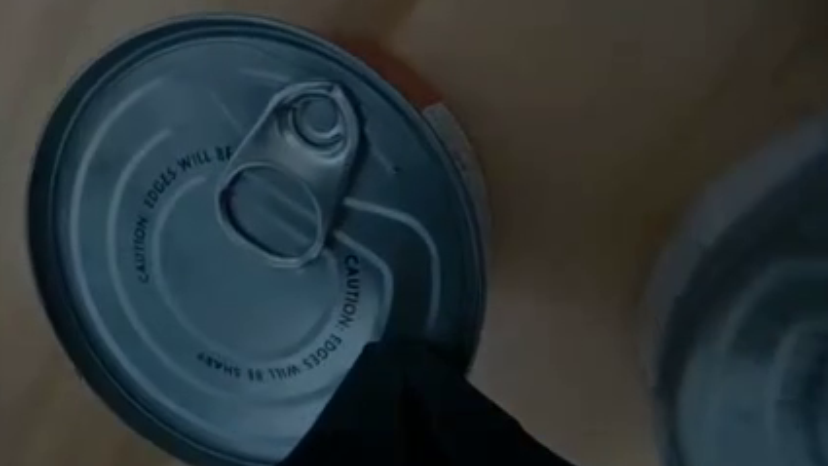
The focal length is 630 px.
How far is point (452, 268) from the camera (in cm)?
10.2
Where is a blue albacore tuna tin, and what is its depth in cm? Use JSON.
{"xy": [260, 195], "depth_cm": 10.3}
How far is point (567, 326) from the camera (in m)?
0.122
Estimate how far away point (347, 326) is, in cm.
10.4
